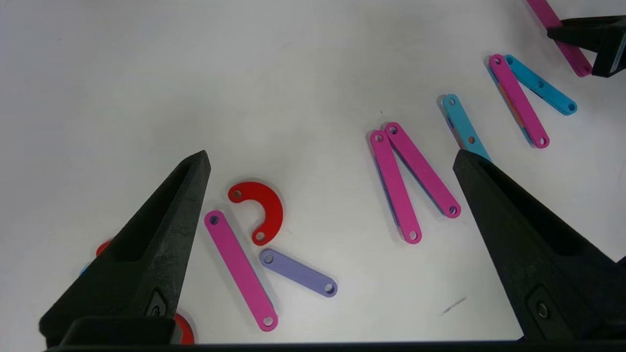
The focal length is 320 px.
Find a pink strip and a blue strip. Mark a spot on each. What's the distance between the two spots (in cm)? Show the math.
Pink strip: pixel (237, 264), depth ≈ 31.0 cm
Blue strip: pixel (529, 78), depth ≈ 39.3 cm
Difference across the image ≈ 40.5 cm
Depth difference = 39.3 − 31.0 = 8.3 cm
Total distance = √(difference across the image² + depth difference²) = √(40.5² + 8.3²) = 41.3 cm
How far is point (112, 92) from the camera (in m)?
0.327
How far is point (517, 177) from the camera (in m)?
0.381
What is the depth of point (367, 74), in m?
0.369
